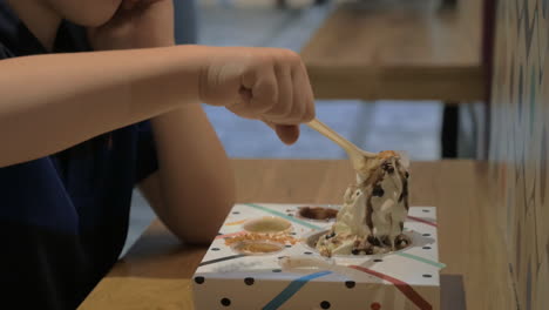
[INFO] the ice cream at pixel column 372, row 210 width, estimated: 6.0 cm
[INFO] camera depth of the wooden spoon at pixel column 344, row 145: 94.5 cm
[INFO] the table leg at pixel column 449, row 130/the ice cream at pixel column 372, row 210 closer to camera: the ice cream
